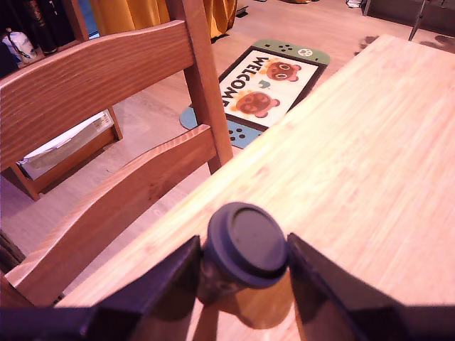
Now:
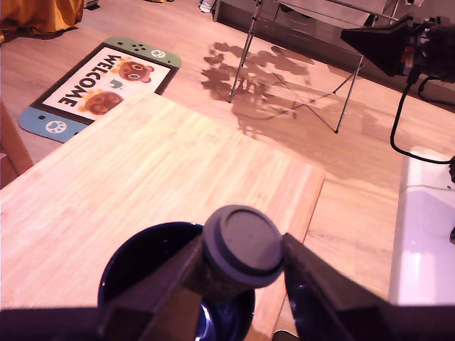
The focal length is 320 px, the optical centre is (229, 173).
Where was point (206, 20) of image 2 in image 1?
[355, 15]
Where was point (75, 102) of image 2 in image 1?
[227, 102]
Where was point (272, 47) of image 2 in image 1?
[436, 37]
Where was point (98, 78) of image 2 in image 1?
[248, 79]
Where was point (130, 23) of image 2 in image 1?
[276, 26]
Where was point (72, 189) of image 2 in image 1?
[343, 147]
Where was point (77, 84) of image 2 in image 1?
[229, 85]
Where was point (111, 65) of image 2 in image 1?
[260, 66]
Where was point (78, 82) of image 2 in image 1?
[230, 83]
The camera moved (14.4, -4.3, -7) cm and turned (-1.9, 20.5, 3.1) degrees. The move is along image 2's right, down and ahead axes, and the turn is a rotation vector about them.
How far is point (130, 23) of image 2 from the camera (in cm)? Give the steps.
In image 1: (276, 26)
Lens distortion: small
With the camera's turn undone = (276, 26) rotated by (1.9, -20.5, -3.1) degrees = (151, 11)
Disparity in x = 151 - 130 = 21 px
Pixels from centre = 151 - 229 = -78 px
Depth = (focal length × move right - pixels from centre × move ahead) / disparity = (320 × 14.4 - (-78) × (-7)) / 21 = (4608 - 546) / 21 = 4062 / 21 = 193.4 cm
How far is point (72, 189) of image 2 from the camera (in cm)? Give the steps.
In image 1: (343, 147)
Lens distortion: small
With the camera's turn undone = (343, 147) rotated by (1.9, -20.5, -3.1) degrees = (222, 135)
Disparity in x = 222 - 72 = 150 px
Pixels from centre = 222 - 229 = -7 px
Depth = (focal length × move right - pixels from centre × move ahead) / disparity = (320 × 14.4 - (-7) × (-7)) / 150 = (4608 - 49) / 150 = 4559 / 150 = 30.4 cm
